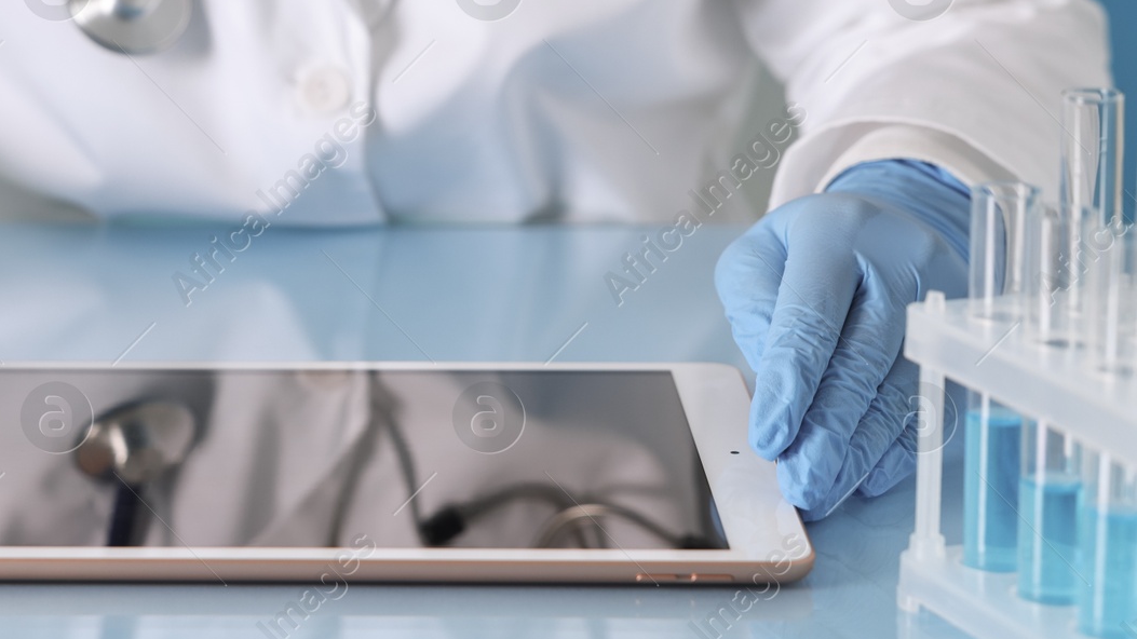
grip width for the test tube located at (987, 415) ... 13mm
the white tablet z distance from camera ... 538mm
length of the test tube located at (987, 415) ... 86mm
